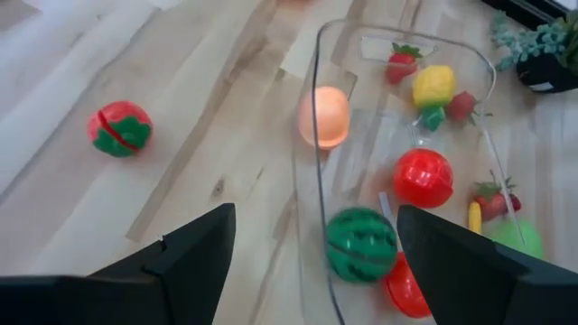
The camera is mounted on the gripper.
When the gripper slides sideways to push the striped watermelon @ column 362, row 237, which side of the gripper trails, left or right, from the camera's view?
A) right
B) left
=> B) left
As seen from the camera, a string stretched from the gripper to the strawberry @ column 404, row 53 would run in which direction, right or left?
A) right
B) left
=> A) right
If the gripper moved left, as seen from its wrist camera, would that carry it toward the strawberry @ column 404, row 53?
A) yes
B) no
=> B) no
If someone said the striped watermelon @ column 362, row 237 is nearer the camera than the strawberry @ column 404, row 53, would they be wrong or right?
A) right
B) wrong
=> A) right
